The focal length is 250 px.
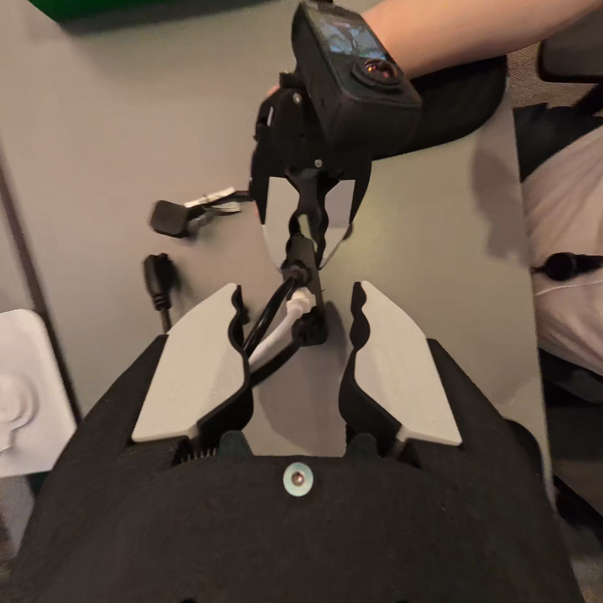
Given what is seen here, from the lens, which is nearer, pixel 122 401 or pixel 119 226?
pixel 122 401

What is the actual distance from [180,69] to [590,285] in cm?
49.0

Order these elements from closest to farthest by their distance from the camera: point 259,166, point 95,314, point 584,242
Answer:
point 259,166, point 584,242, point 95,314

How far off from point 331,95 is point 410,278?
0.711 ft

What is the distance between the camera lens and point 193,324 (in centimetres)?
9.5

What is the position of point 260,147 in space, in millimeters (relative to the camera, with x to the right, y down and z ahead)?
(-29, -111, 182)

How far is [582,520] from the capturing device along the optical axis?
1001 millimetres

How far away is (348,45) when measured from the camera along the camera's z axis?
0.116 m

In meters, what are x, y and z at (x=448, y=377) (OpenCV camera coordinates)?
(0.044, 0.023, 0.076)

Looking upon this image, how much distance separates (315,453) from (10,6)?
2.097 feet

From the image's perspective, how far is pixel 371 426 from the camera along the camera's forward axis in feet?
0.224

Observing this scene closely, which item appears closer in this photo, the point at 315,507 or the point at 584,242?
the point at 315,507

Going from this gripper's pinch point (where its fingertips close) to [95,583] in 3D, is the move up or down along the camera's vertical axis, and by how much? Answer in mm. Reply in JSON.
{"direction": "down", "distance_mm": 50}

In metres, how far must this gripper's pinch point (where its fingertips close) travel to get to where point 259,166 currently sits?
0.108

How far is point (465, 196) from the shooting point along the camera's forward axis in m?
0.272

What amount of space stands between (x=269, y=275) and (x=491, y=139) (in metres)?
0.275

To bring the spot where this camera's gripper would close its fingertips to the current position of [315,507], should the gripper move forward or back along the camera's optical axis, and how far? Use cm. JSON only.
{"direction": "back", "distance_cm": 9.9}

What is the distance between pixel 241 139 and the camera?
285 millimetres

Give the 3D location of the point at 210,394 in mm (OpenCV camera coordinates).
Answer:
(-25, 26, 69)

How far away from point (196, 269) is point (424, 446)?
302 mm

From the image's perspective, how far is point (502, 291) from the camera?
0.920 ft

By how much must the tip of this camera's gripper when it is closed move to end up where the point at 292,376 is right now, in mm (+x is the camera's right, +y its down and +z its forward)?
(-10, 101, 170)

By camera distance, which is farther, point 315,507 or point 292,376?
point 292,376

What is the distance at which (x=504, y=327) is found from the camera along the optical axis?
285 millimetres

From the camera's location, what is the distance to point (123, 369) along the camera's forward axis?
1.088ft

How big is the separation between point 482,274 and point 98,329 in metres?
0.470

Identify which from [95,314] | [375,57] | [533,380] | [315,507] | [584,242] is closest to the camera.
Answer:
[315,507]
